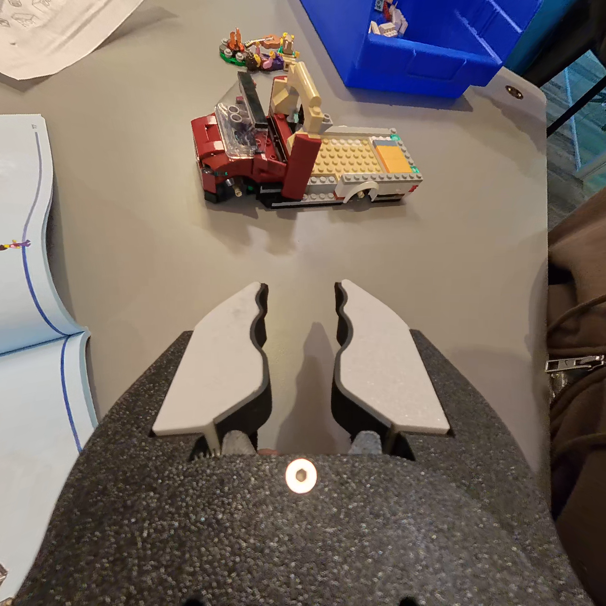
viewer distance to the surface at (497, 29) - 31 centimeters.
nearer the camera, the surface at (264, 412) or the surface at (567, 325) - The surface at (264, 412).
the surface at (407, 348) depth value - 8 centimeters.
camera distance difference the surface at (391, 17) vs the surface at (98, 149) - 22 centimeters.
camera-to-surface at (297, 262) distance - 19 centimeters.
